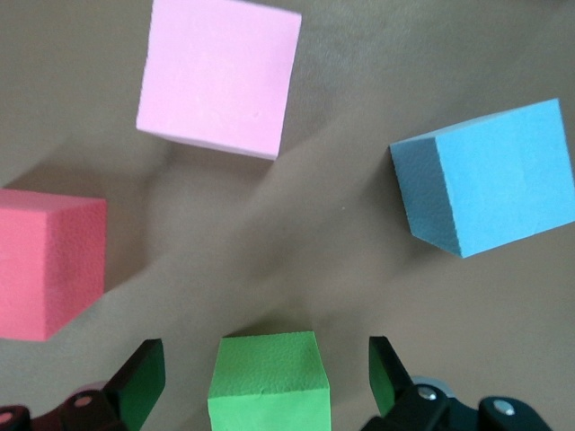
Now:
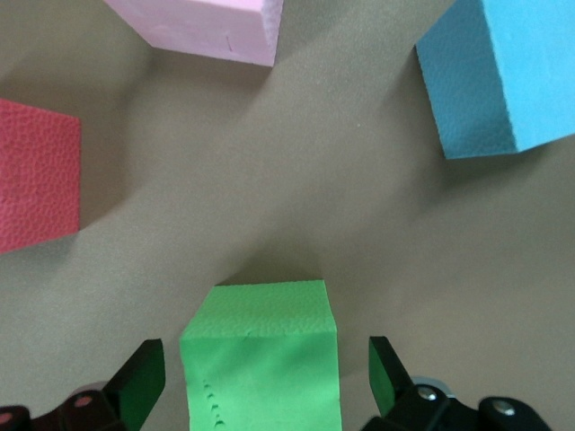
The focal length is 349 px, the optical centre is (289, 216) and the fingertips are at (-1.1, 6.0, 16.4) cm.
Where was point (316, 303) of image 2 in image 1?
[311, 358]
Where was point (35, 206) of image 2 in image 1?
[77, 285]
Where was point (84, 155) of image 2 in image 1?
[109, 229]
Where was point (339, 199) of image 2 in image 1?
[326, 267]
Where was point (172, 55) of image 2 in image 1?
[189, 148]
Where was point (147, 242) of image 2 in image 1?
[164, 303]
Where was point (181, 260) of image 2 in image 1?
[194, 317]
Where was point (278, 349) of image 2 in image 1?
[286, 404]
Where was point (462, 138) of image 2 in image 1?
[424, 228]
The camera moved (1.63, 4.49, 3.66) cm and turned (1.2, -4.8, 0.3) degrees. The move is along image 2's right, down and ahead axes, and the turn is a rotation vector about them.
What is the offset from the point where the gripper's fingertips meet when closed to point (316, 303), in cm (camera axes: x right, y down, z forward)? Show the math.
Match in image 1: (311, 358)
Lens distortion: small
Without the rotation = (311, 358) rotated by (-1.2, 4.8, -0.3) degrees = (342, 368)
Disparity in y = 368 − 303 = 65 px
Pixels from centre = 368 − 216 = 152 px
Depth = (focal length × move down − pixels from centre × move ahead) / disparity = (349 × 4.49 − 152 × 3.66) / 65 = (1567.01 − 556.32) / 65 = 1010.69 / 65 = 15.5 cm
Right of the camera = (x − centre x) × depth / focal length = (316 − 289) × 15.5 / 349 = 1.2 cm
Down from the camera = (y − centre y) × depth / focal length = (303 − 216) × 15.5 / 349 = 3.9 cm
From the fingertips = (right, down, depth) − fingertips = (1.2, 3.9, 15.5) − (-1.1, 6.0, 16.4) = (2.3, -2.1, -0.9) cm
If I closed now, would that point be between the fingertips? no
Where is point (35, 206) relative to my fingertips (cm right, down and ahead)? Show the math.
Match in image 1: (77, 285)
Lens distortion: small
Without the rotation = (77, 285) rotated by (-1.2, 4.8, -0.3) degrees = (115, 290)
Disparity in y = 290 − 206 = 84 px
Pixels from centre = 290 − 216 = 74 px
Depth = (focal length × move down − pixels from centre × move ahead) / disparity = (349 × 4.49 − 74 × 3.66) / 84 = (1567.01 − 270.84) / 84 = 1296.17 / 84 = 15.4 cm
Right of the camera = (x − centre x) × depth / focal length = (35 − 289) × 15.4 / 349 = -11.2 cm
Down from the camera = (y − centre y) × depth / focal length = (206 − 216) × 15.4 / 349 = -0.4 cm
From the fingertips = (right, down, depth) − fingertips = (-11.2, -0.4, 15.4) − (-1.1, 6.0, 16.4) = (-10.1, -6.4, -1.0) cm
If I closed now, would that point be between the fingertips? no
